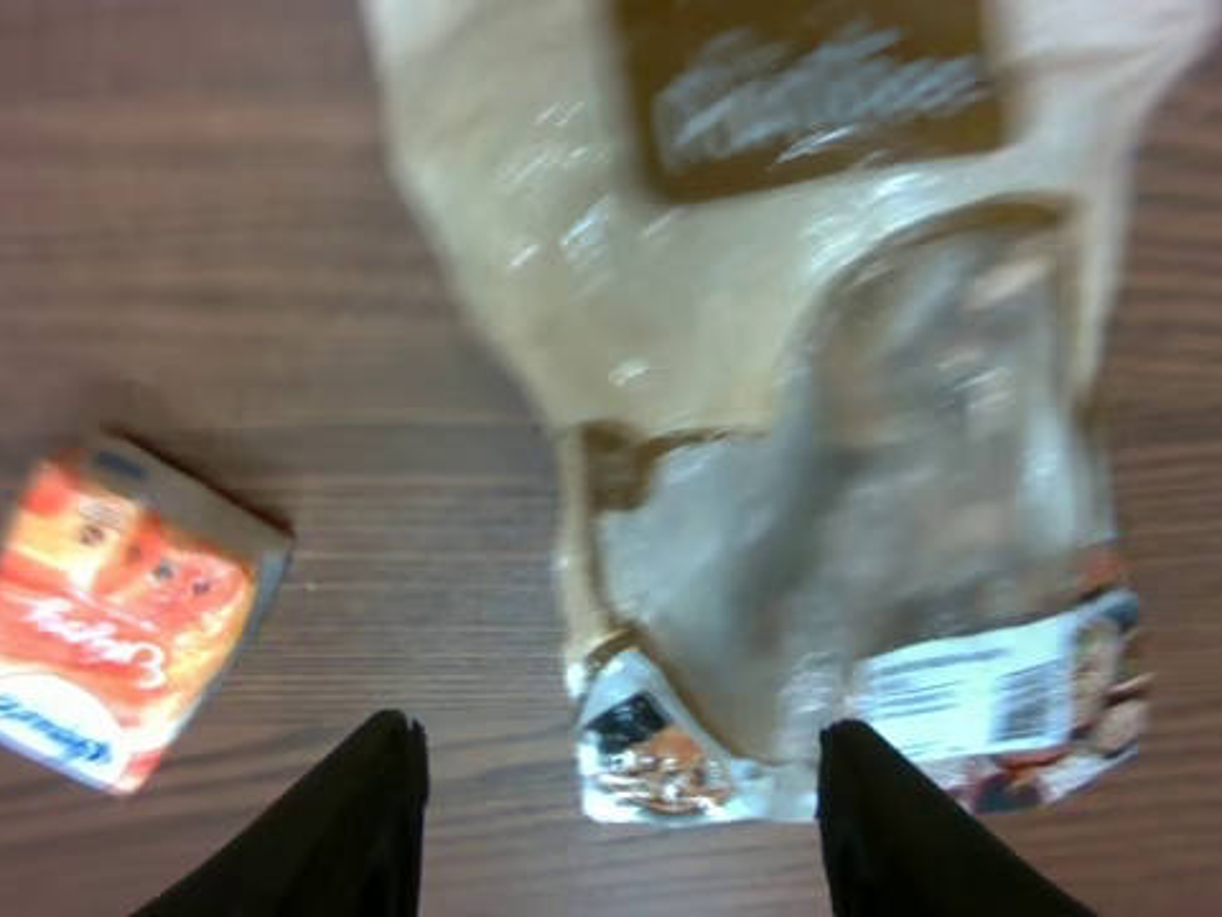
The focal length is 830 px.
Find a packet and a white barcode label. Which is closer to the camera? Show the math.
Packet: pixel (136, 574), depth ≈ 17.9 cm
White barcode label: pixel (945, 722), depth ≈ 20.0 cm
Comparison: 17.9 < 20.0
Answer: packet
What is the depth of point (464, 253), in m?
0.178
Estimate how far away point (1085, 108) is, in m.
0.168
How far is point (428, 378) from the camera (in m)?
0.190
